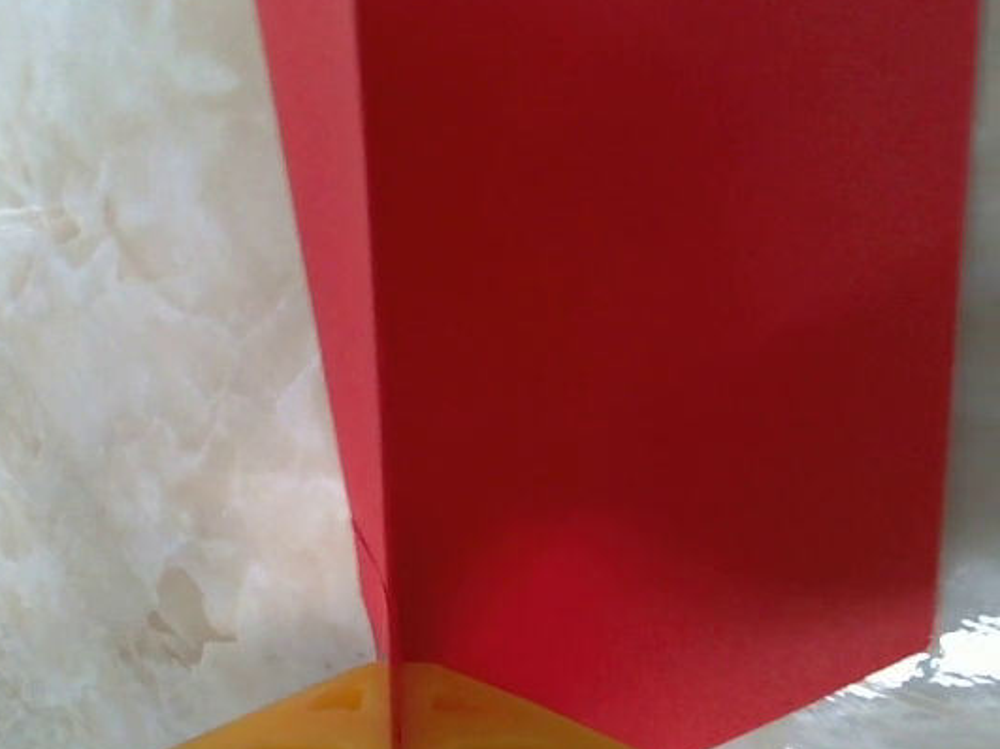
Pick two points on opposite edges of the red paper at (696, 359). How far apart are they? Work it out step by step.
Real span: about 8.9 cm
Opposite edges: (324, 359), (950, 359)
Span in pixels = 950 - 324 = 626 px
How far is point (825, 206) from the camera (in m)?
0.078
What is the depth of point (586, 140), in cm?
8.6
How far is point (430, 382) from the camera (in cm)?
10.6
